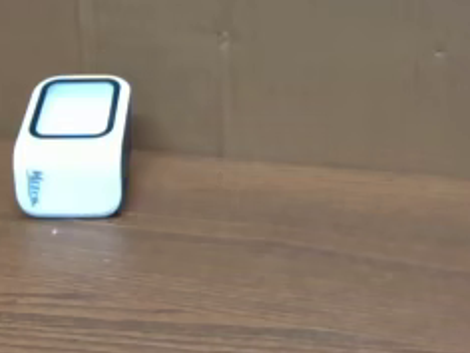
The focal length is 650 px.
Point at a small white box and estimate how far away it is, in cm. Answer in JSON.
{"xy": [74, 128], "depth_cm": 54.7}
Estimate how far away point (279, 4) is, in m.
0.586
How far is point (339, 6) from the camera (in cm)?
57.1
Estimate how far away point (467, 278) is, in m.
0.453
